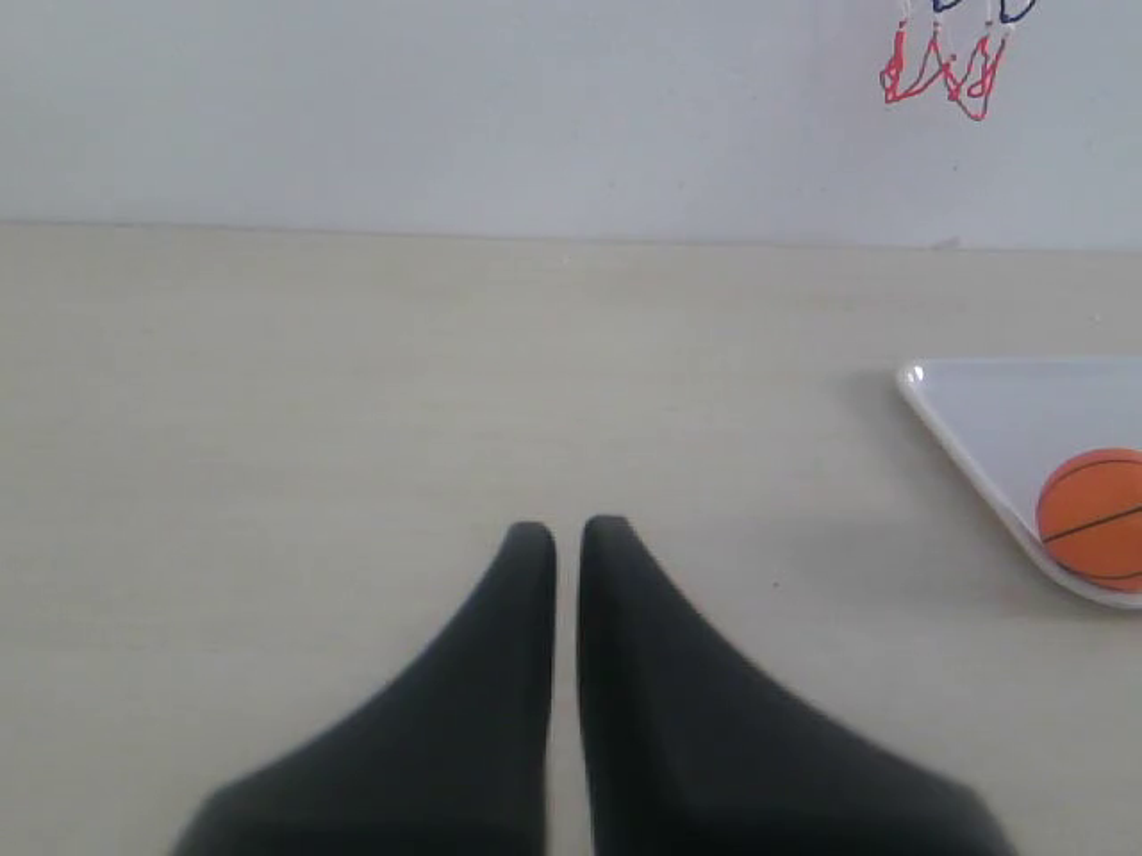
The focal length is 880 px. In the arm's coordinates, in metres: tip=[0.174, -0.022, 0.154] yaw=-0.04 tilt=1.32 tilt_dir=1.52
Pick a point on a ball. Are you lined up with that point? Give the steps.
Ball: pixel (1091, 519)
Where the gripper would land if it went straight down: below the picture
Gap right in the picture ≈ 0.235 m
Gap up in the picture ≈ 0.203 m
Picture right, in the arm's axes = (cos(yaw), sin(yaw)) = (cos(-0.04), sin(-0.04)) = (0.999, -0.040)
Picture up, in the arm's axes = (-sin(yaw), cos(yaw)) = (0.040, 0.999)
Move = gap right × picture right + gap up × picture up = 0.235 × (0.999, -0.040) + 0.203 × (0.040, 0.999) = (0.243, 0.193) m
Target = tip + move = (0.174, -0.022) + (0.243, 0.193) = (0.417, 0.171) m
Distance to move = √(0.243² + 0.193²) = 0.310 m
Lined up (within 0.02 m)? 0.310 ≥ 0.02, so no
